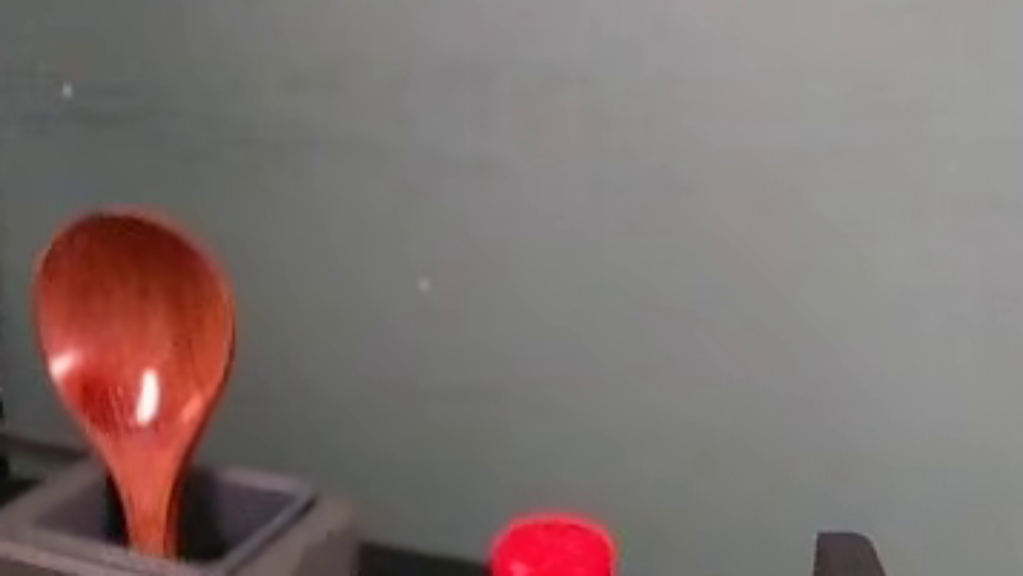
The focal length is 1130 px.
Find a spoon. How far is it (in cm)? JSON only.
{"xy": [130, 302], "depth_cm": 32.7}
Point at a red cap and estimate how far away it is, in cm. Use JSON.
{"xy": [551, 560], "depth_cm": 26.2}
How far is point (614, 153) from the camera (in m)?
0.81
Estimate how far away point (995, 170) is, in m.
0.74
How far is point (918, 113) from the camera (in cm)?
74.7
